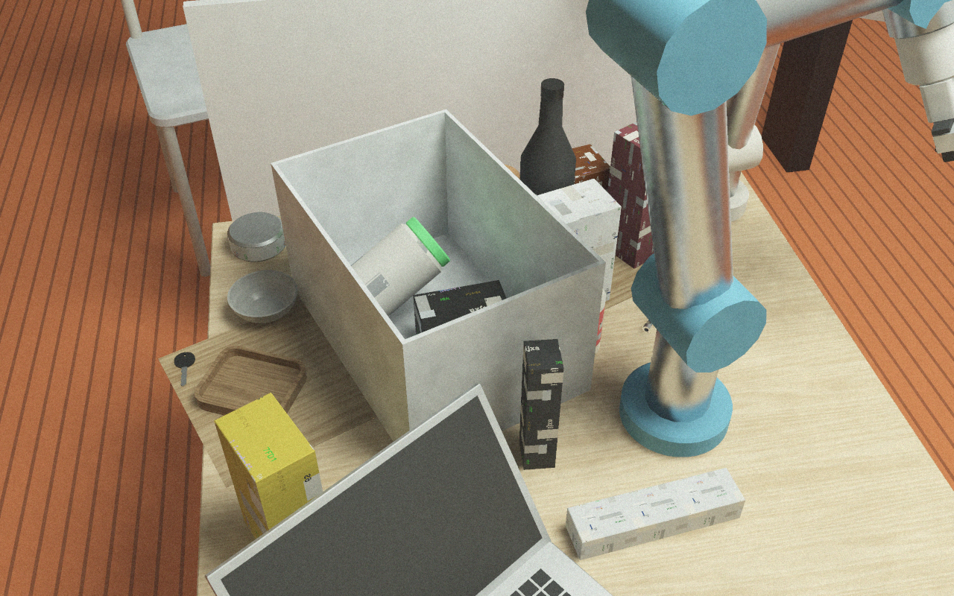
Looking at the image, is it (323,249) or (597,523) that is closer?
(597,523)

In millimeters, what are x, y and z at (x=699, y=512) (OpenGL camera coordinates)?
(247, -238, -1040)

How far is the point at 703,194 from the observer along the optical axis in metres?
0.877

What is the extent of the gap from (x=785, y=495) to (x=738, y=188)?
56.1 centimetres

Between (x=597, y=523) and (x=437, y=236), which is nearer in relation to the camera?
(x=597, y=523)

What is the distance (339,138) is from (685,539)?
1.023 metres

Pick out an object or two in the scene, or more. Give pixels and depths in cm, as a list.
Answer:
- can (256, 237): 139.7 cm
- box (654, 513): 103.8 cm

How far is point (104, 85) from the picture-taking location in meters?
2.998

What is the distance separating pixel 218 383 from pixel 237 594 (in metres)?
0.435

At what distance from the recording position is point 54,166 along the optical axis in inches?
105.09

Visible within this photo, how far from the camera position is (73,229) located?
2461 millimetres

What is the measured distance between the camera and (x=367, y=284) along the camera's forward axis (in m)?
1.210

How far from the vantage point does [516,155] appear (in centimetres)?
184.6

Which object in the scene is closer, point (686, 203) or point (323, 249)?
point (686, 203)

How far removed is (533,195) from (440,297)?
0.624 ft

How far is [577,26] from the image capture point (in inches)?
66.12

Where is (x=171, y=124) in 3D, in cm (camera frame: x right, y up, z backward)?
(-65.9, 37.6, -202.0)

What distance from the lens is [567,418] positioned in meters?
1.185
